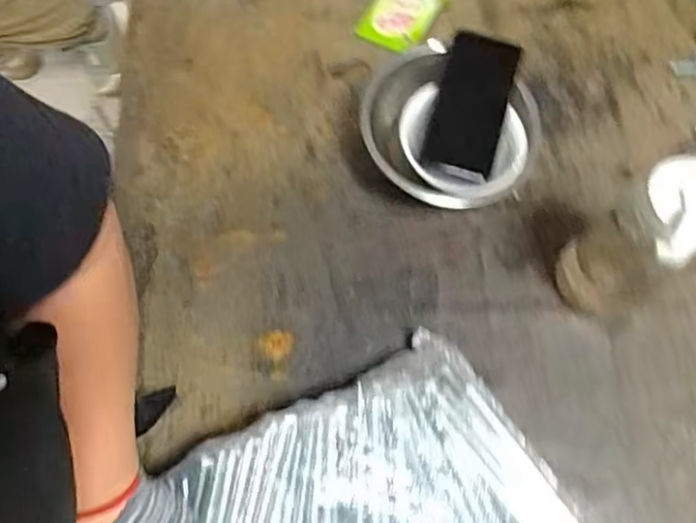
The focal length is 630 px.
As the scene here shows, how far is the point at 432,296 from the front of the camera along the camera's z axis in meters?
0.681

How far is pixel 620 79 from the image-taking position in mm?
776

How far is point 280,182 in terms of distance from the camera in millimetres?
721

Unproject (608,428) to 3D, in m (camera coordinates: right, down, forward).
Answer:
(0.255, 0.164, 0.652)

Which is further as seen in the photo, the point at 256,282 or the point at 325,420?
the point at 256,282

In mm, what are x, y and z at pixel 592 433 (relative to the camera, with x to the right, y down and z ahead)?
(240, 169, 652)

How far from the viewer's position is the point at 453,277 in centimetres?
68.7

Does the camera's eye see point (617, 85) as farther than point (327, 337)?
Yes

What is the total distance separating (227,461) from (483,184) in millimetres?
358

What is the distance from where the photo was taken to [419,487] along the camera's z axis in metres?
0.531

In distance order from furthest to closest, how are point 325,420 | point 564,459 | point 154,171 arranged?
point 154,171 > point 564,459 > point 325,420

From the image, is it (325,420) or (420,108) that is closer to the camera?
(325,420)

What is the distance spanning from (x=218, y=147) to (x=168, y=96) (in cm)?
9.9

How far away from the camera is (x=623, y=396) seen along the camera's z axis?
26.02 inches

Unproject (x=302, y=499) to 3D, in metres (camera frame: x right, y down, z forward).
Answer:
(-0.039, 0.193, 0.525)

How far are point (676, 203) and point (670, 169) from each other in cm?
3.0

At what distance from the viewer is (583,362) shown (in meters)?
0.672

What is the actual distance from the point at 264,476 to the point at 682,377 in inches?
16.99

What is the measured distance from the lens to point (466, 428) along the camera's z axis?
0.566 metres

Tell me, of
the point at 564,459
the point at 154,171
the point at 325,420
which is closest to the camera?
the point at 325,420

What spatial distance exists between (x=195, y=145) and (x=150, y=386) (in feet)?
0.927

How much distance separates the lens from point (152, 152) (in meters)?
0.729

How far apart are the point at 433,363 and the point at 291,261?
19.7cm
